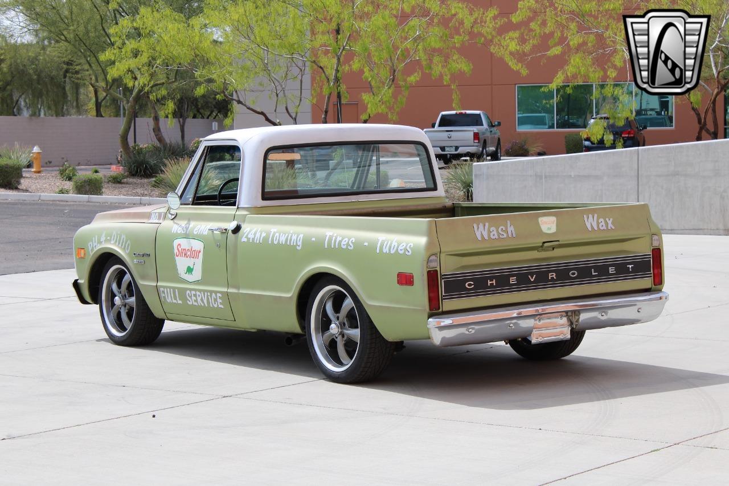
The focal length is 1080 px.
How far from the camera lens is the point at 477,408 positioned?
6.61 metres

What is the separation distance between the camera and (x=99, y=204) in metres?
27.0

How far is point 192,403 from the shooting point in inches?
270

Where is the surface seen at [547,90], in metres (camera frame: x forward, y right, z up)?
(29.22, 4.95, 4.13)

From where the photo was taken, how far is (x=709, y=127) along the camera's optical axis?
4288 centimetres

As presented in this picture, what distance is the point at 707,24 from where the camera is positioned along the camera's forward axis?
69.8ft

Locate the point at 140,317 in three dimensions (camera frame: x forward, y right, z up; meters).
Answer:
(8.98, -1.87, -0.62)

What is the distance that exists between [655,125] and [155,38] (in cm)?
2226

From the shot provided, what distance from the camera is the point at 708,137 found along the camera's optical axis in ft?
137

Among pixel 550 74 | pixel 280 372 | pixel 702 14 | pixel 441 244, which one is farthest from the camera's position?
pixel 550 74

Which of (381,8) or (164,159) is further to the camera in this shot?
(164,159)

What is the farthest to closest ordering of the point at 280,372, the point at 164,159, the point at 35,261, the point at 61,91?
1. the point at 61,91
2. the point at 164,159
3. the point at 35,261
4. the point at 280,372

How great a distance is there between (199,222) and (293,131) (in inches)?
40.2

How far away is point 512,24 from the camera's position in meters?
42.8

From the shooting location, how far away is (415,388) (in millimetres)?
7250

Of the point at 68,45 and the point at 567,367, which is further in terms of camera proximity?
the point at 68,45

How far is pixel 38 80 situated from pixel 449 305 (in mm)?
49707

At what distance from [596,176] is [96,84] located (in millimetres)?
24185

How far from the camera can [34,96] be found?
173 feet

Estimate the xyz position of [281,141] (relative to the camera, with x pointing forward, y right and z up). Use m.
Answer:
(8.30, -0.64, 0.78)

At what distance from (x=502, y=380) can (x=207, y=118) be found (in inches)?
2517

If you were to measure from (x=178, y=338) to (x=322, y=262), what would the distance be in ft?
9.40

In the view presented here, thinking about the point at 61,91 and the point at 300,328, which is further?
the point at 61,91
